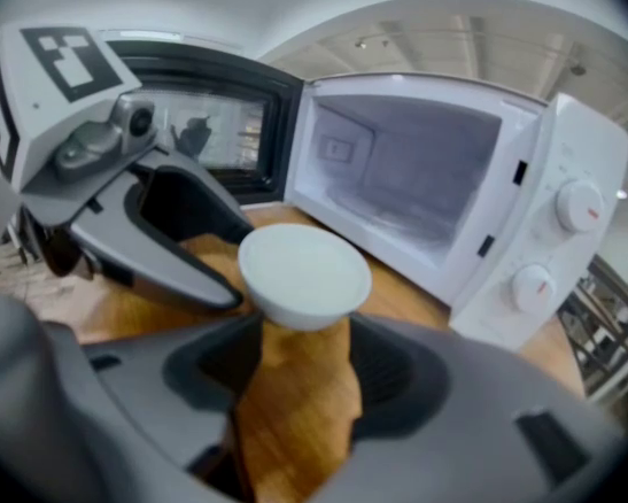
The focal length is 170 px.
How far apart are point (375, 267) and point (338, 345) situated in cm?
13.5

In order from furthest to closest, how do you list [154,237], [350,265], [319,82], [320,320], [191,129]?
[319,82] → [191,129] → [350,265] → [320,320] → [154,237]

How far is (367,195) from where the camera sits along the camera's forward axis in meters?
0.382

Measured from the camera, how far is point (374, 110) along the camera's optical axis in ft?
0.773

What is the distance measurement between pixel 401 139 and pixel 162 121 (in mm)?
497

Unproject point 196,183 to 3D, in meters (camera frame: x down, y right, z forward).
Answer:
(-0.050, -0.088, 0.107)

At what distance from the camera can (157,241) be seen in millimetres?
67

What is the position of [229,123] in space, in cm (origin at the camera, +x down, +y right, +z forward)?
(-18.8, -12.6, 19.6)

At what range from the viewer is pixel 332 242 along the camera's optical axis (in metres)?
0.136

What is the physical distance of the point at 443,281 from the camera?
17.7cm

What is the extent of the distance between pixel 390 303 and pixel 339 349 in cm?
8.8

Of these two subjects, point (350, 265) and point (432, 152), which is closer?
point (350, 265)

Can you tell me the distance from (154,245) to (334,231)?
26.0cm

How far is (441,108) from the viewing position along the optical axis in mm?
130

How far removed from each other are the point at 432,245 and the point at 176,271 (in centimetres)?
29.1

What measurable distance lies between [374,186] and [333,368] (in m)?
0.470

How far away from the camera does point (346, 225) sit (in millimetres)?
259

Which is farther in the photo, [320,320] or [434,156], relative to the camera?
[434,156]

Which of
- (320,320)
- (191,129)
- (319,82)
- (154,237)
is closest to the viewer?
(154,237)

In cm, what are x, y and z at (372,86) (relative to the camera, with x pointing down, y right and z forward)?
(-21.0, 8.0, 16.0)

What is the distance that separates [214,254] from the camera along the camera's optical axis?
7.35 inches

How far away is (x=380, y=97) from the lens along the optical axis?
0.163 m

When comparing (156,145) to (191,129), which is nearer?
(156,145)
